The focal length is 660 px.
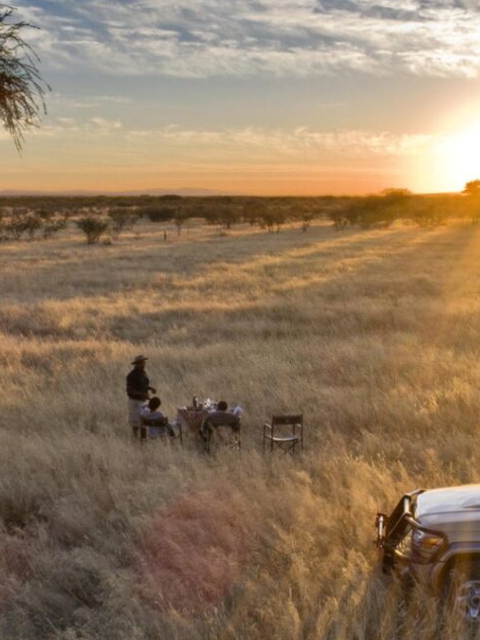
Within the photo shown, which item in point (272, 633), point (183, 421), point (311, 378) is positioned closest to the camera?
point (272, 633)

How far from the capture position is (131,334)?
60.1 feet

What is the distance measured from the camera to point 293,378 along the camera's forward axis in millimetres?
13120

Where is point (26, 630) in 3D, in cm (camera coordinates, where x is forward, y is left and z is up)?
(508, 163, -238)

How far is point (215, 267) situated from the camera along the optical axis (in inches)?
1327

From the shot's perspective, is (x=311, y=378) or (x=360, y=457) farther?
(x=311, y=378)

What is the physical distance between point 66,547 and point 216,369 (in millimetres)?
7465

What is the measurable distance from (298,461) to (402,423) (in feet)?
7.79

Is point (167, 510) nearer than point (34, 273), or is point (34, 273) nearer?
point (167, 510)

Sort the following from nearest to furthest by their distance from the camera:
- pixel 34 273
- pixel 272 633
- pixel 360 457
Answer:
pixel 272 633, pixel 360 457, pixel 34 273

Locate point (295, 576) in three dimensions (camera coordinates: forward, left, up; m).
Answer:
(5.48, -0.45, -2.10)

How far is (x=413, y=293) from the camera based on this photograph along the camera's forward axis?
25122mm

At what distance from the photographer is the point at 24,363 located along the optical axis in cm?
1496

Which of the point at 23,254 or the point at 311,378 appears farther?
the point at 23,254

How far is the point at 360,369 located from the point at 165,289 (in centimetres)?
1448

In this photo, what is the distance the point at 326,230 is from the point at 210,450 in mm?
60193

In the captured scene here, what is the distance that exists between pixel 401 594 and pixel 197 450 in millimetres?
4336

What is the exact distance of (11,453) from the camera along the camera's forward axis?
29.3ft

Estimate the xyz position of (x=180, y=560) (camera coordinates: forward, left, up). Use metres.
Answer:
(5.83, 0.52, -2.10)

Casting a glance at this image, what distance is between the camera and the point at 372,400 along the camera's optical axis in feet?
37.1

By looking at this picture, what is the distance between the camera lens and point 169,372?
554 inches

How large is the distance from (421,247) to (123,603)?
43827mm

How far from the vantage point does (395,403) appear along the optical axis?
11101 millimetres
